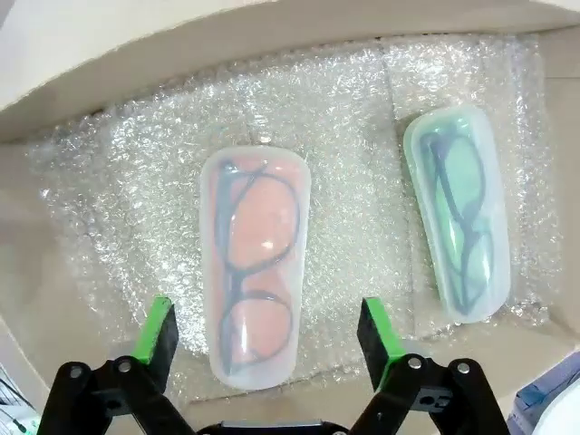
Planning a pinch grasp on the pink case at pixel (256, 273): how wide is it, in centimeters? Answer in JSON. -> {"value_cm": 6.6}
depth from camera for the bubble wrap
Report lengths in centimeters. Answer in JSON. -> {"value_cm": 19.4}
